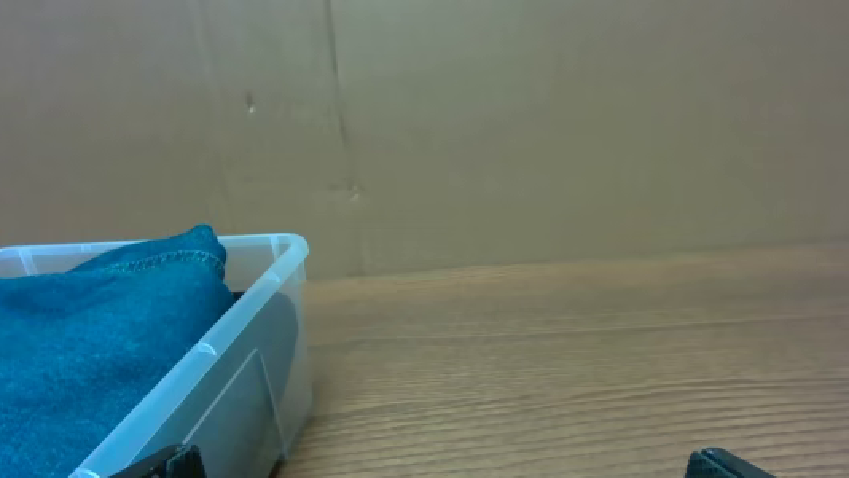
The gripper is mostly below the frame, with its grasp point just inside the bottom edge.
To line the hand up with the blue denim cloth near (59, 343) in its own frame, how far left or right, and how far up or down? 19.2 cm left, 6.2 cm down.
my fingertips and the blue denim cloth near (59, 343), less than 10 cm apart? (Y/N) N.
